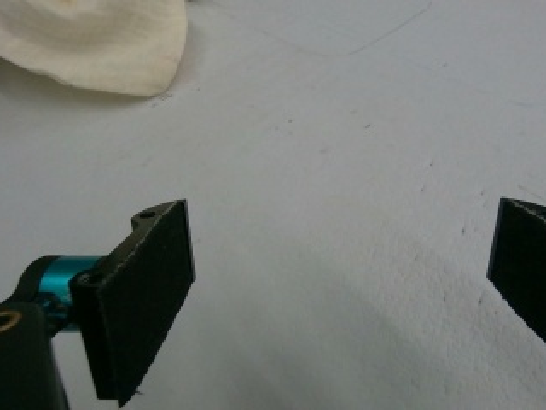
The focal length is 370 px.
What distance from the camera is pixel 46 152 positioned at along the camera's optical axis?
21.4 cm

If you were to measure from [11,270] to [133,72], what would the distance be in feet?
0.46

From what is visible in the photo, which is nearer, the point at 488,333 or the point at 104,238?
the point at 488,333

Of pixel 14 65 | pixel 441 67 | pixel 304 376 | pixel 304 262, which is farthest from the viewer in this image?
pixel 14 65

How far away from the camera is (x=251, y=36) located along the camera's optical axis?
28.4 centimetres

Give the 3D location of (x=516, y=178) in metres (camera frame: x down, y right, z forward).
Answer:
(-0.013, 0.121, 0.175)

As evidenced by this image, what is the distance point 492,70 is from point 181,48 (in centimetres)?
20.9

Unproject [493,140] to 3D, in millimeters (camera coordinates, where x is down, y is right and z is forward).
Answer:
(-35, 121, 193)

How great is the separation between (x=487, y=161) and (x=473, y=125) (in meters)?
0.03

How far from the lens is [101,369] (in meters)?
0.07

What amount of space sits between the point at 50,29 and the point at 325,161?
19.7 cm

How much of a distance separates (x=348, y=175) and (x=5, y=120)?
209 mm

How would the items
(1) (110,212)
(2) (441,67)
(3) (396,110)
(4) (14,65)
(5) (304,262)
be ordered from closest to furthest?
(5) (304,262) < (1) (110,212) < (3) (396,110) < (2) (441,67) < (4) (14,65)

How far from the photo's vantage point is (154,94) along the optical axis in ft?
0.79

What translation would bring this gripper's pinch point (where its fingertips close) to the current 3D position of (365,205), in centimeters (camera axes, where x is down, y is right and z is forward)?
(-0.6, 2.6, 6.0)

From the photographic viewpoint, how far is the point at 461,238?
155 mm

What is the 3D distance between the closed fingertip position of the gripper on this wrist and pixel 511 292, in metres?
0.05

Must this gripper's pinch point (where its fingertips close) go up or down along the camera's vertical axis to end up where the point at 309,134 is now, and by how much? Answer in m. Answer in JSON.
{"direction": "up", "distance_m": 0.046}

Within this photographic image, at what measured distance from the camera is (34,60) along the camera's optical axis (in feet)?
0.80

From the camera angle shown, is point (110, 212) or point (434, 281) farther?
point (110, 212)

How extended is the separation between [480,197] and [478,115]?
0.07m

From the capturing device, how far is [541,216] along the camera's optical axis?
7.9 cm

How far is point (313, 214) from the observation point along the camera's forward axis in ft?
0.56

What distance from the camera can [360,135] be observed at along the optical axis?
0.665 feet

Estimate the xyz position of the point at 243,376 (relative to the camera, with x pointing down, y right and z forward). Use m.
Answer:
(0.059, -0.010, 0.129)

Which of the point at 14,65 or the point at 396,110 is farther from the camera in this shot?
the point at 14,65

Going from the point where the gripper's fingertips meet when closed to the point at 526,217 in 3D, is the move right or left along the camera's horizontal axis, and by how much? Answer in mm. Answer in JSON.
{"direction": "right", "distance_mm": 41}
